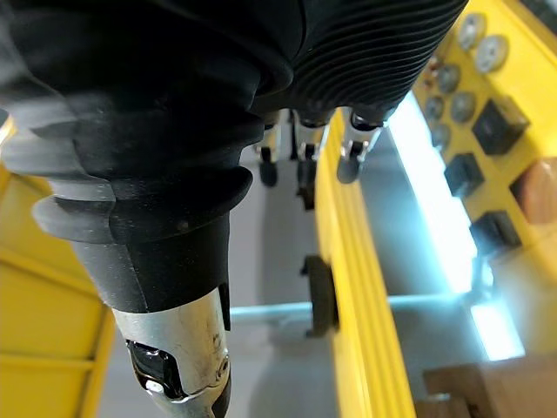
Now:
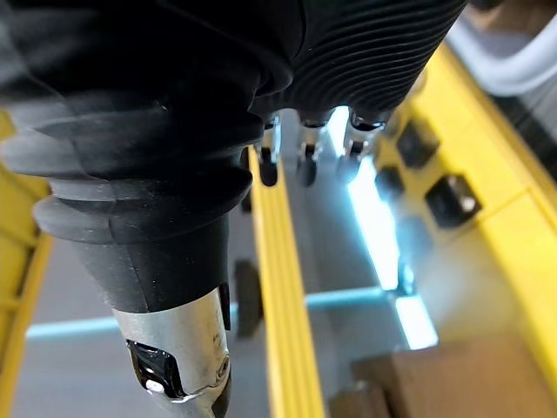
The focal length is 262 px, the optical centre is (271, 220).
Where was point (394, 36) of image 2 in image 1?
on the gripper
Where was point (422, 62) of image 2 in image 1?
on the gripper
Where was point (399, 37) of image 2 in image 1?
on the gripper
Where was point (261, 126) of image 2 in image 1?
on the gripper
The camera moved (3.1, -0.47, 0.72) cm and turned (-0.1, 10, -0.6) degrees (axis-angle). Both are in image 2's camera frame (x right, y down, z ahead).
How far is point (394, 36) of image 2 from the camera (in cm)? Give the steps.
In image 1: it moves with the camera, so can't triangulate
Estimated depth ≈ 7.0 cm
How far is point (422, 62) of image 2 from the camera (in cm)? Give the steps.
In image 1: it moves with the camera, so can't triangulate
Estimated depth ≈ 8.3 cm
